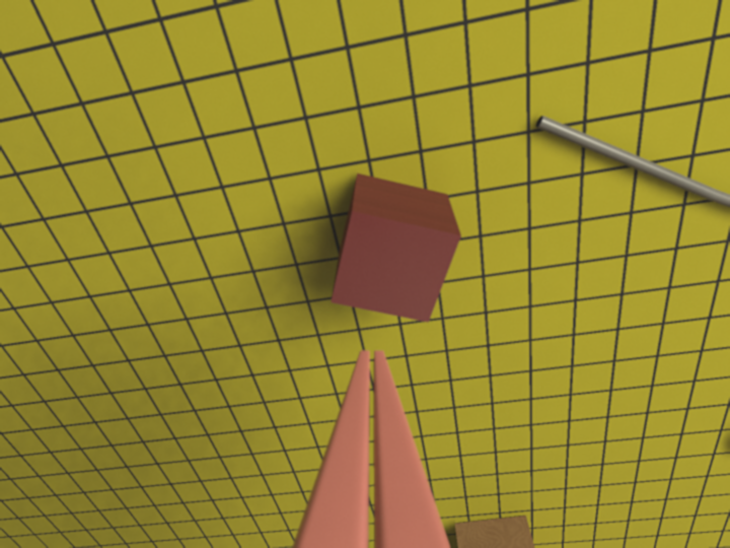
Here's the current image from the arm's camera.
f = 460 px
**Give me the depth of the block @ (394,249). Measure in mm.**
about 152mm

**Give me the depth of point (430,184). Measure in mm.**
about 178mm

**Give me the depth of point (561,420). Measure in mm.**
about 243mm

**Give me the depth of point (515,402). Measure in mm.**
about 237mm

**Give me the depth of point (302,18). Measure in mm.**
about 150mm

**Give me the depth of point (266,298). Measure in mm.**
about 208mm

